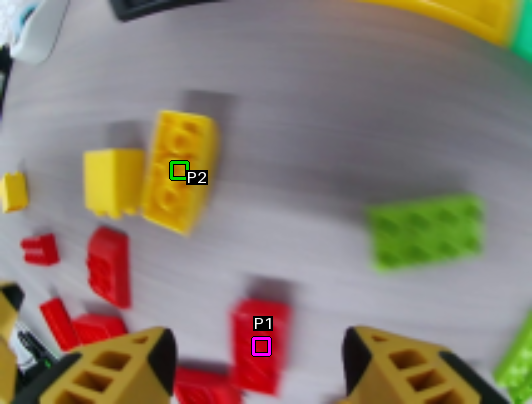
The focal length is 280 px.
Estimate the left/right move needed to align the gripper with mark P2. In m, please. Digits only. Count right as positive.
-0.048
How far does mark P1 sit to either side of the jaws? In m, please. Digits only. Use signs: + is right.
-0.004
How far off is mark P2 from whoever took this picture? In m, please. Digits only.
0.147
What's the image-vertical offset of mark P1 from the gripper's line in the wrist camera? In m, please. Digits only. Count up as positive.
-0.053
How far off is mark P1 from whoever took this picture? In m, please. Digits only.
0.144
